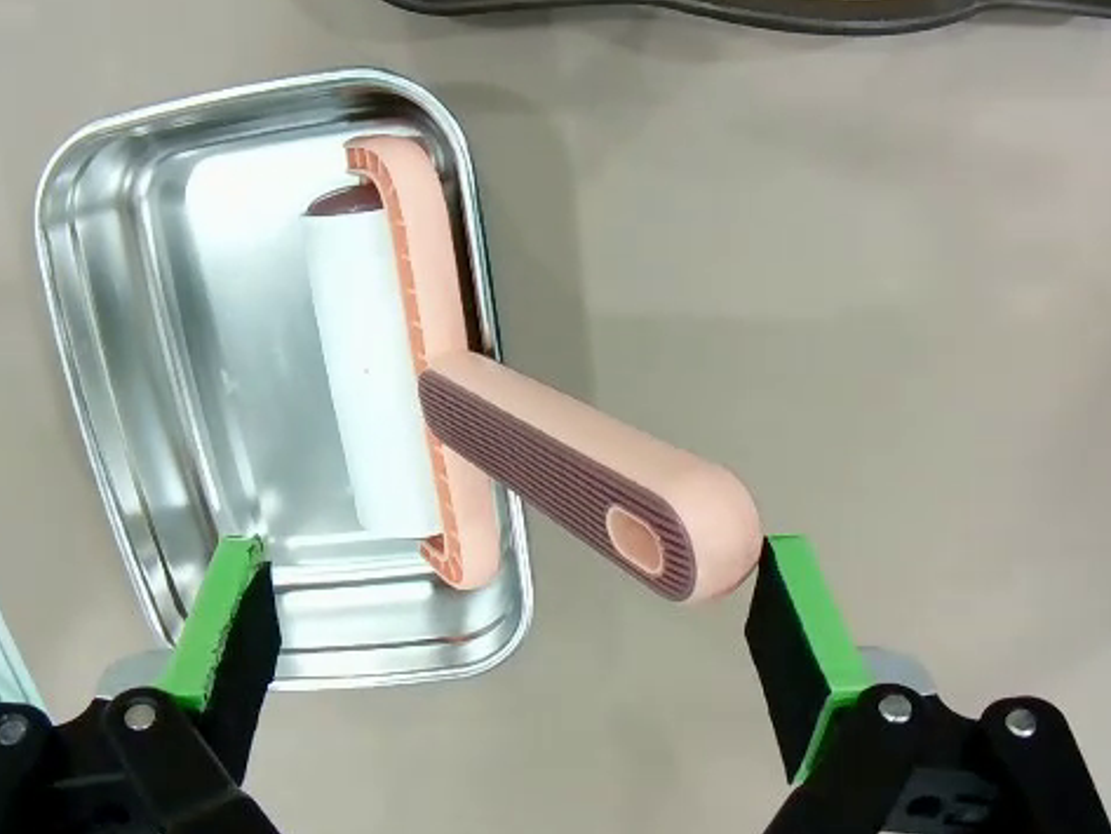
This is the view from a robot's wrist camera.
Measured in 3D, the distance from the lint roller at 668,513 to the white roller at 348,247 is 4.8 in.
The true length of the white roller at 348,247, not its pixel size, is 3.7 in.
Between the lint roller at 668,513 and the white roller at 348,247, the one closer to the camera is the lint roller.
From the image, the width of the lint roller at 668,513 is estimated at 1.0 in.
